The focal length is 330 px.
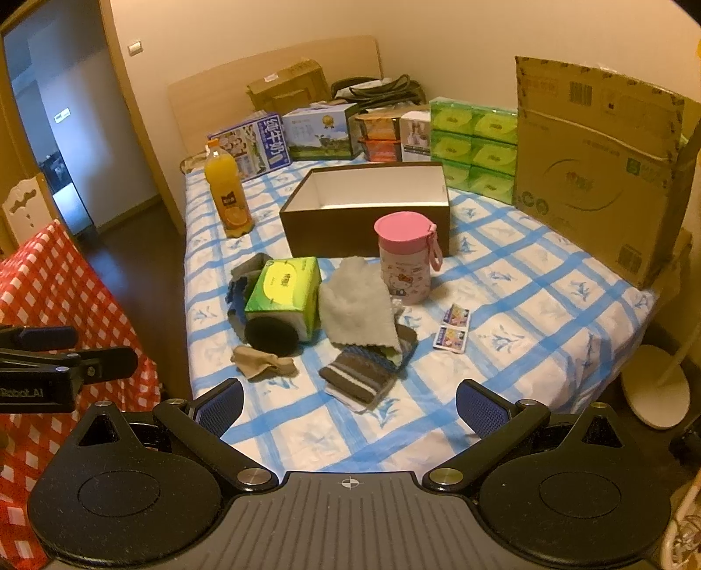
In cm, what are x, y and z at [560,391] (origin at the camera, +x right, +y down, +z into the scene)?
(31.1, 13.2, 40.0)

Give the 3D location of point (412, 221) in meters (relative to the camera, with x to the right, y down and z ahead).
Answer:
(0.101, -0.132, 0.517)

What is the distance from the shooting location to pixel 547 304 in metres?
0.510

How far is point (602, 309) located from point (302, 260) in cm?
56.0

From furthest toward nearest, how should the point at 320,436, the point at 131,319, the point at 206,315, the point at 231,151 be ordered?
1. the point at 131,319
2. the point at 231,151
3. the point at 206,315
4. the point at 320,436

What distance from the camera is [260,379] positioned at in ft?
1.618

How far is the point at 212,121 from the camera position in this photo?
1590 mm

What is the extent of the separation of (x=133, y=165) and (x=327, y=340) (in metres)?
3.012

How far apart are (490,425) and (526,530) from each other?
0.071 metres

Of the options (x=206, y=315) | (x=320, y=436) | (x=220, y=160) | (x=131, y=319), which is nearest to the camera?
(x=320, y=436)

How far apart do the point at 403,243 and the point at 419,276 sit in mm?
73

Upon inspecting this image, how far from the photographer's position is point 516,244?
25.46 inches

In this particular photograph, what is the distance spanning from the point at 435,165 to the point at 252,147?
734 millimetres

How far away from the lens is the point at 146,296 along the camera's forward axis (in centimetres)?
165.4

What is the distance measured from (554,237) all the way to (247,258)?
0.727 metres

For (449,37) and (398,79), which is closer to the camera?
(449,37)

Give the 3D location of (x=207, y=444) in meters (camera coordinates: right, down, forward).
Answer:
(-0.037, 0.037, 0.073)

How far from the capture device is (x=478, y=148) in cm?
75.2

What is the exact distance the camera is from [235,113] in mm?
1617

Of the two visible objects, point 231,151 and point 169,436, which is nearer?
point 169,436

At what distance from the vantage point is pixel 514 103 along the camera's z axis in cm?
109.0

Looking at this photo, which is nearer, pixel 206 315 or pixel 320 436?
pixel 320 436

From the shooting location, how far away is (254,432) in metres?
0.427
